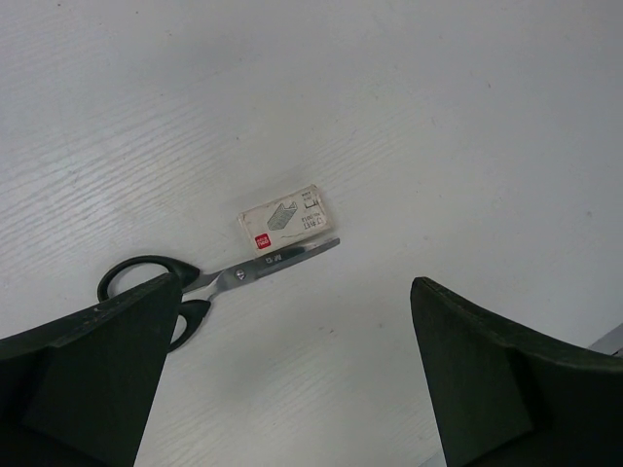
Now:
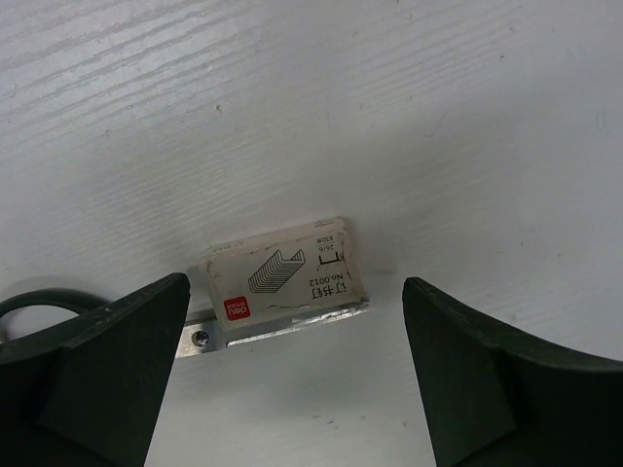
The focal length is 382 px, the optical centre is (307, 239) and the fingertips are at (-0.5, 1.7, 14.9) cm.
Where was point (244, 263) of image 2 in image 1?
[264, 213]
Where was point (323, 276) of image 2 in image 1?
[309, 215]
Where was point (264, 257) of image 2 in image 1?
[274, 208]
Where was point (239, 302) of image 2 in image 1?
[264, 237]
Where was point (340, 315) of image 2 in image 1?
[323, 248]
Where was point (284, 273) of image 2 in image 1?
[286, 216]
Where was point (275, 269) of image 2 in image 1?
[282, 214]
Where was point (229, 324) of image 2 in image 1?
[259, 252]
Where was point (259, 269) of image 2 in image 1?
[272, 215]
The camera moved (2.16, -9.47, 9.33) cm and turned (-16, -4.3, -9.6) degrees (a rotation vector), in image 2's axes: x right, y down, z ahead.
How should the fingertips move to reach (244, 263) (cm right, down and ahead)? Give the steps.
Match in image 1: (264, 213)
Lens distortion: small
With the camera's turn undone = (264, 213) rotated by (16, 4.3, 9.6) degrees = (306, 97)
Shift in y = 97 − 263 = -166 px
Pixels from centre = 97 − 239 = -142 px
Depth = (focal length × move down − pixels from centre × move ahead) ÷ shift = (382 × (-9.47) − (-142) × 9.33) ÷ (-166) = (-3617.54 − (-1324.86)) ÷ (-166) = -2292.68 ÷ (-166) = 13.8 cm
Right of the camera = (x − centre x) × depth ÷ focal length = (244 − 307) × 13.8 ÷ 382 = -2.3 cm
Down from the camera = (y − centre y) × depth ÷ focal length = (263 − 239) × 13.8 ÷ 382 = 0.9 cm
From the fingertips = (right, down, depth) − fingertips = (-2.3, 0.9, 13.8) − (-0.5, 1.7, 14.9) = (-1.8, -0.8, -1.1) cm
Is that point where the fingertips would close? maybe
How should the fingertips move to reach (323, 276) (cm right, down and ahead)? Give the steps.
Match in image 1: (309, 215)
Lens distortion: small
With the camera's turn undone = (309, 215) rotated by (16, 4.3, 9.6) degrees = (352, 106)
Shift in y = 106 − 276 = -170 px
Pixels from centre = 106 − 239 = -133 px
Depth = (focal length × move down − pixels from centre × move ahead) ÷ shift = (382 × (-9.47) − (-133) × 9.33) ÷ (-170) = (-3617.54 − (-1240.89)) ÷ (-170) = -2376.65 ÷ (-170) = 14.0 cm
Right of the camera = (x − centre x) × depth ÷ focal length = (323 − 307) × 14.0 ÷ 382 = 0.6 cm
Down from the camera = (y − centre y) × depth ÷ focal length = (276 − 239) × 14.0 ÷ 382 = 1.4 cm
From the fingertips = (right, down, depth) − fingertips = (0.6, 1.4, 14.0) − (-0.5, 1.7, 14.9) = (1.1, -0.3, -0.9) cm
Is that point where the fingertips would close? yes
